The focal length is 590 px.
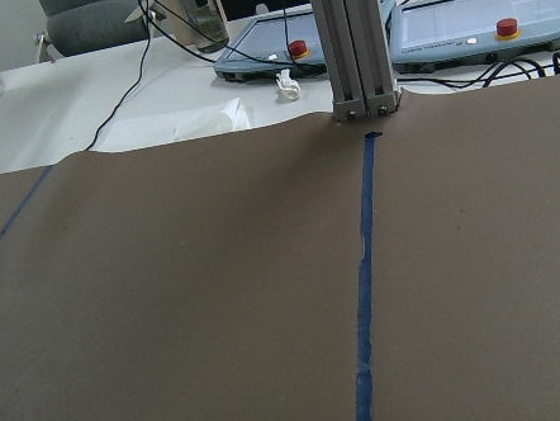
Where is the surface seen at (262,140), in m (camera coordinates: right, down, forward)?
(-0.018, -0.077, 0.648)

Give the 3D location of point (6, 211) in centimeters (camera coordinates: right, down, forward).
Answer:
(-30.8, 0.1, 68.8)

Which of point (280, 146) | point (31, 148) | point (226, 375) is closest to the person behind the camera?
point (226, 375)

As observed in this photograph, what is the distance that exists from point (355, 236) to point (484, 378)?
169mm

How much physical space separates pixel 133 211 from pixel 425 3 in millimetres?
669

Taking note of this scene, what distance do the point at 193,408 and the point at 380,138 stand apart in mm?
322

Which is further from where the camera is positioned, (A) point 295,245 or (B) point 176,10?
(B) point 176,10

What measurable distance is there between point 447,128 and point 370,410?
0.312 meters

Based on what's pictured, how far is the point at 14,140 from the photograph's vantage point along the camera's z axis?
1119 mm

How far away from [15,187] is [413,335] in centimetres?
54.2

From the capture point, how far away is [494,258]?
1.372 ft

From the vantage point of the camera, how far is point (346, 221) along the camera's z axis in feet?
1.640

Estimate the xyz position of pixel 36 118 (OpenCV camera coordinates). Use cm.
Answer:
(-46.7, -17.6, 116.9)

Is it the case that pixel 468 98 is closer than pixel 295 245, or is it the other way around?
pixel 295 245

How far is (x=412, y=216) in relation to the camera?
1.572 feet

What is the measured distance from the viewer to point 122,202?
631 millimetres

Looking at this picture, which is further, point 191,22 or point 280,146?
point 191,22

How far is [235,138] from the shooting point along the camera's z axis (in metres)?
0.668

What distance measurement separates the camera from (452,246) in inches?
17.27

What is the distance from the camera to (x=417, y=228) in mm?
467

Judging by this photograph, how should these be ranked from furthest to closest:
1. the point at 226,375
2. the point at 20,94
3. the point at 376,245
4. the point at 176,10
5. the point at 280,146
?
the point at 20,94, the point at 176,10, the point at 280,146, the point at 376,245, the point at 226,375

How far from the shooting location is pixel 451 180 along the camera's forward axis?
19.75 inches

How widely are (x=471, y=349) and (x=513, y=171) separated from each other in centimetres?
18.9
